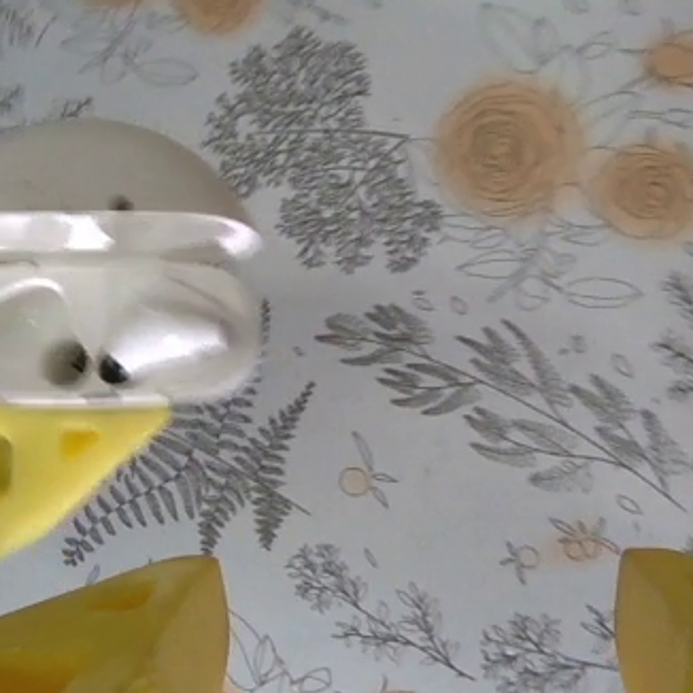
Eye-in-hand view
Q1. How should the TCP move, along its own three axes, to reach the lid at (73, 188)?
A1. left 46 mm, up 36 mm and forward 36 mm

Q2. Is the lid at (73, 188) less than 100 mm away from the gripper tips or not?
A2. yes

